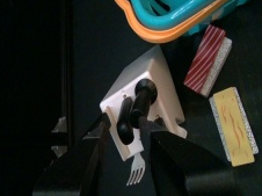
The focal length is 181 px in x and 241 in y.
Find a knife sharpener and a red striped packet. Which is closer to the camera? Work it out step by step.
Knife sharpener: at (143, 107), depth ~ 16.2 cm
Red striped packet: at (212, 57), depth ~ 26.0 cm
Depths: 16.2 < 26.0
Closer to the camera: knife sharpener
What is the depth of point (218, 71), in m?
0.273
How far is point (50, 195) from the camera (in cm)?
7.1
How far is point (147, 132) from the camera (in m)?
0.122
